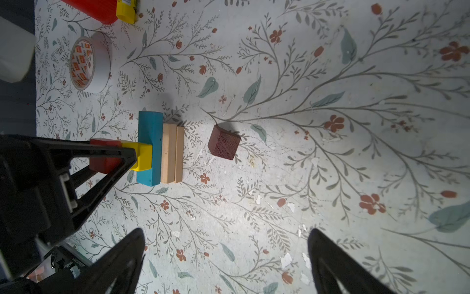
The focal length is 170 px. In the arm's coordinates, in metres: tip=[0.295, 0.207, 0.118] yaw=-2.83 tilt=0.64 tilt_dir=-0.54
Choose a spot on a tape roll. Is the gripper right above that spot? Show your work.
Tape roll: at (82, 62)
Where the gripper would land: (265, 190)
Gap right in the picture ≈ -0.364 m
Gap up in the picture ≈ 0.202 m
Picture right, in the arm's axes = (cos(yaw), sin(yaw)) = (cos(-2.83), sin(-2.83)) = (-0.952, -0.307)
Picture up, in the arm's axes = (-sin(yaw), cos(yaw)) = (0.307, -0.952)
Move = gap right * picture right + gap up * picture up = -0.364 * (-0.952, -0.307) + 0.202 * (0.307, -0.952) = (0.409, -0.081) m
Target = tip + move = (0.295, 0.207) + (0.409, -0.081) = (0.704, 0.126) m
Length of the move = sqrt(0.409^2 + (-0.081)^2) = 0.417 m
Lined up (within 0.02 m)? 0.417 >= 0.02, so no
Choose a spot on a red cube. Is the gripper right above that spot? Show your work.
Red cube: at (224, 141)
Where the gripper would land: (265, 190)
Gap right in the picture ≈ -0.045 m
Gap up in the picture ≈ 0.053 m
Picture right, in the arm's axes = (cos(yaw), sin(yaw)) = (cos(-2.83), sin(-2.83)) = (-0.952, -0.307)
Picture up, in the arm's axes = (-sin(yaw), cos(yaw)) = (0.307, -0.952)
Move = gap right * picture right + gap up * picture up = -0.045 * (-0.952, -0.307) + 0.053 * (0.307, -0.952) = (0.059, -0.037) m
Target = tip + move = (0.295, 0.207) + (0.059, -0.037) = (0.354, 0.170) m
Length of the move = sqrt(0.059^2 + (-0.037)^2) = 0.070 m
Lined up (within 0.02 m)? 0.070 >= 0.02, so no
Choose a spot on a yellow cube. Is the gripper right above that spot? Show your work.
Yellow cube: at (142, 148)
Where the gripper would land: (265, 190)
Gap right in the picture ≈ -0.129 m
Gap up in the picture ≈ 0.045 m
Picture right, in the arm's axes = (cos(yaw), sin(yaw)) = (cos(-2.83), sin(-2.83)) = (-0.952, -0.307)
Picture up, in the arm's axes = (-sin(yaw), cos(yaw)) = (0.307, -0.952)
Move = gap right * picture right + gap up * picture up = -0.129 * (-0.952, -0.307) + 0.045 * (0.307, -0.952) = (0.137, -0.003) m
Target = tip + move = (0.295, 0.207) + (0.137, -0.003) = (0.432, 0.204) m
Length of the move = sqrt(0.137^2 + (-0.003)^2) = 0.137 m
Lined up (within 0.02 m)? 0.137 >= 0.02, so no
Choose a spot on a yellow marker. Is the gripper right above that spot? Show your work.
Yellow marker: at (121, 10)
Where the gripper would land: (265, 190)
Gap right in the picture ≈ -0.213 m
Gap up in the picture ≈ 0.242 m
Picture right, in the arm's axes = (cos(yaw), sin(yaw)) = (cos(-2.83), sin(-2.83)) = (-0.952, -0.307)
Picture up, in the arm's axes = (-sin(yaw), cos(yaw)) = (0.307, -0.952)
Move = gap right * picture right + gap up * picture up = -0.213 * (-0.952, -0.307) + 0.242 * (0.307, -0.952) = (0.277, -0.165) m
Target = tip + move = (0.295, 0.207) + (0.277, -0.165) = (0.572, 0.042) m
Length of the move = sqrt(0.277^2 + (-0.165)^2) = 0.322 m
Lined up (within 0.02 m)? 0.322 >= 0.02, so no
